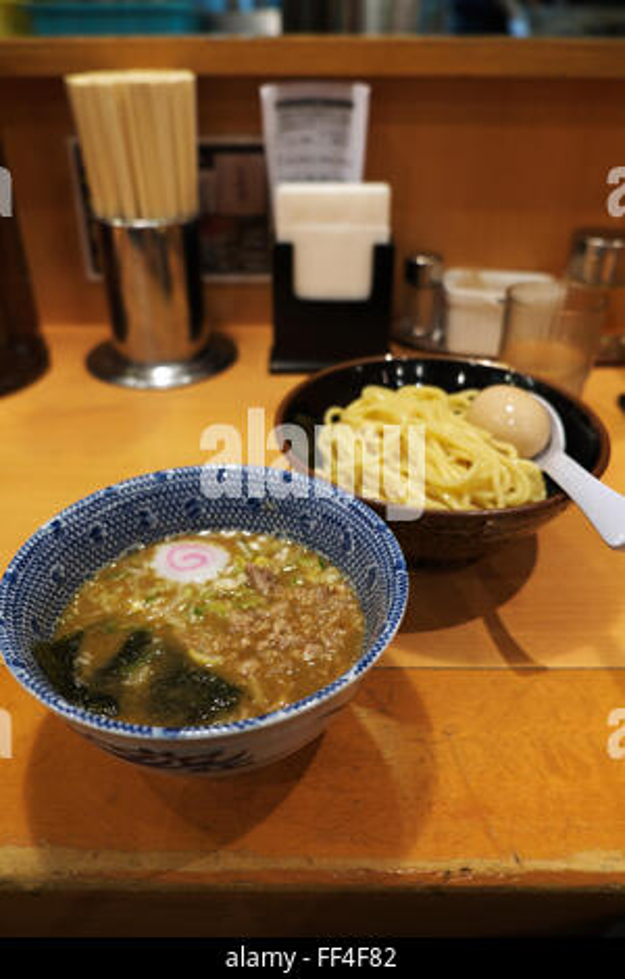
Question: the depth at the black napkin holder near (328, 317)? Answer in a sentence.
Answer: The camera sees the black napkin holder near (328, 317) at a depth of 72.0 cm.

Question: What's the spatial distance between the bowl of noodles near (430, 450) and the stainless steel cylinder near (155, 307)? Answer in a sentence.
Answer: The Euclidean distance from the bowl of noodles near (430, 450) to the stainless steel cylinder near (155, 307) measures 26.7 cm.

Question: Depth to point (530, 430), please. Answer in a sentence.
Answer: Seen from the camera, point (530, 430) lies at a depth of 56.7 cm.

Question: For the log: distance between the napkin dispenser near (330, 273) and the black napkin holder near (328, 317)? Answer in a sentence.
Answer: The direct distance between the napkin dispenser near (330, 273) and the black napkin holder near (328, 317) works out to 3.2 cm.

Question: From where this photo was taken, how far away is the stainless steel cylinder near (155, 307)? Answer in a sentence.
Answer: Relative to the camera, the stainless steel cylinder near (155, 307) sits at a depth of 71.9 cm.

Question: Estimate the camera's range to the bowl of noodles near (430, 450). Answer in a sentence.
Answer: The bowl of noodles near (430, 450) sits 55.8 cm from the camera.

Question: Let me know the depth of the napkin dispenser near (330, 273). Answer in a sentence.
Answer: The z-distance from the camera to the napkin dispenser near (330, 273) is 70.6 cm.

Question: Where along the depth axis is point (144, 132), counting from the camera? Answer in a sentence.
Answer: Relative to the camera, point (144, 132) sits at a depth of 65.7 cm.

